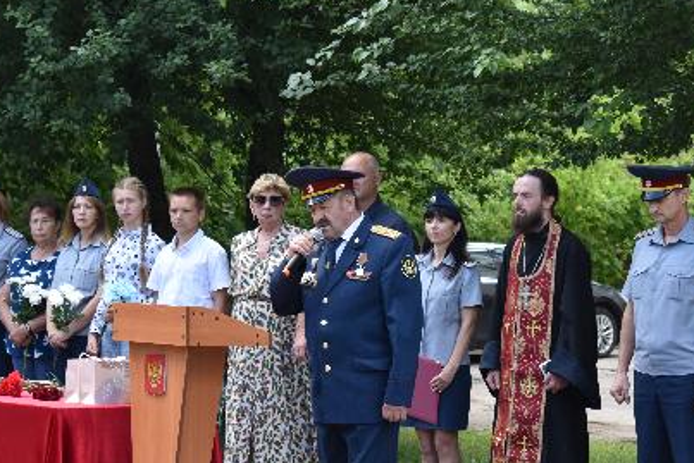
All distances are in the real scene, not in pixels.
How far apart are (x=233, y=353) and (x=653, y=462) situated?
333cm

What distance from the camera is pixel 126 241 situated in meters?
11.7

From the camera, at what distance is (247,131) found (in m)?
14.8

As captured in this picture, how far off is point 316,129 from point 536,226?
18.5ft

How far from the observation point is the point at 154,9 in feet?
44.7

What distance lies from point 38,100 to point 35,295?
2853 millimetres

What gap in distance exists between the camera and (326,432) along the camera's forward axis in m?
8.77

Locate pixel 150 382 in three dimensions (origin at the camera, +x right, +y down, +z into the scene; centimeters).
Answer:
(-88, 68, 842)

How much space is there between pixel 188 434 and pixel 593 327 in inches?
110

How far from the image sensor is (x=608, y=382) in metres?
21.4

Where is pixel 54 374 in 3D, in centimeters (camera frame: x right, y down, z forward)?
(-190, 93, 1218)

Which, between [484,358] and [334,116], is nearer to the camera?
[484,358]

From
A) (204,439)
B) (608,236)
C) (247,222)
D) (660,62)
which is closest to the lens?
(204,439)

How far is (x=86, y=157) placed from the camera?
15.6 metres

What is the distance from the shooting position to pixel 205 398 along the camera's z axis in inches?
328

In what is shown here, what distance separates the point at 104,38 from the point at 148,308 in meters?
5.09

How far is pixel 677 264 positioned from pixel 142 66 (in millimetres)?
5624

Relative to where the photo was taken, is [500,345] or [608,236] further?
[608,236]

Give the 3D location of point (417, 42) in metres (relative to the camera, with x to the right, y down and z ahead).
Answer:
(0.42, -1.14, 11.29)

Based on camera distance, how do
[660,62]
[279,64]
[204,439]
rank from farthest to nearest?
[279,64], [660,62], [204,439]

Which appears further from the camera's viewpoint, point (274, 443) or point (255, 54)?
point (255, 54)

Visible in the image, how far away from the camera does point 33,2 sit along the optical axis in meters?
13.4

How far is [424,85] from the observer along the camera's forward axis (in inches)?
458
